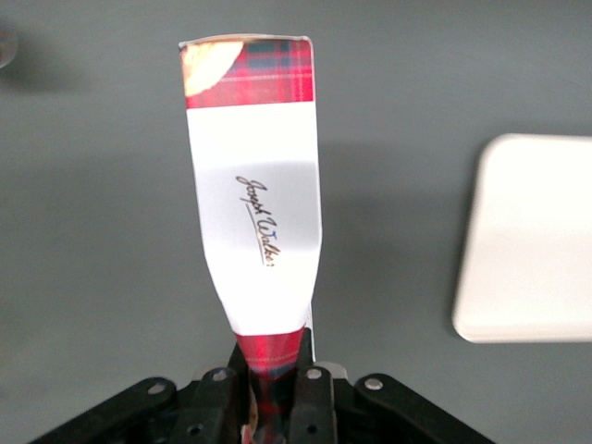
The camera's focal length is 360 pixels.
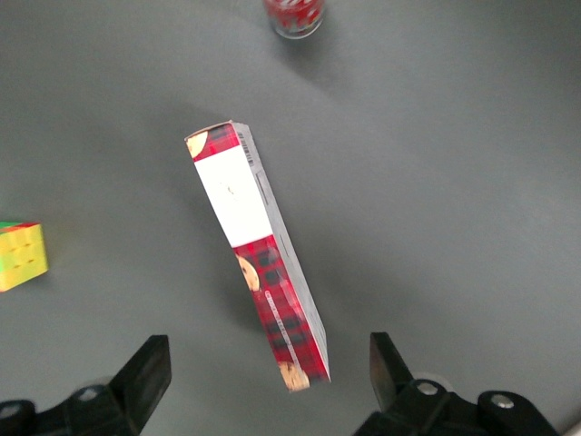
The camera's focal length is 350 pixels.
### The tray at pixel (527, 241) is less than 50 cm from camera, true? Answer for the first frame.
yep

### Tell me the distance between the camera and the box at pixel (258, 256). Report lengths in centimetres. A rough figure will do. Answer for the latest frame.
Depth: 27 cm.

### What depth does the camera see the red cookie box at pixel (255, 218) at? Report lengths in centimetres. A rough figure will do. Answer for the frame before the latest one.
Close to 10 cm.

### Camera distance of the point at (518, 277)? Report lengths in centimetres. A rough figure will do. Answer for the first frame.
That's 42 cm.

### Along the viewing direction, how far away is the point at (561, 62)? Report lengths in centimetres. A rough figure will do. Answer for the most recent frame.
Depth: 30 cm.

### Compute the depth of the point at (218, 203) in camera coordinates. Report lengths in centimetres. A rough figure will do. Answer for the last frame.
26 cm, roughly.

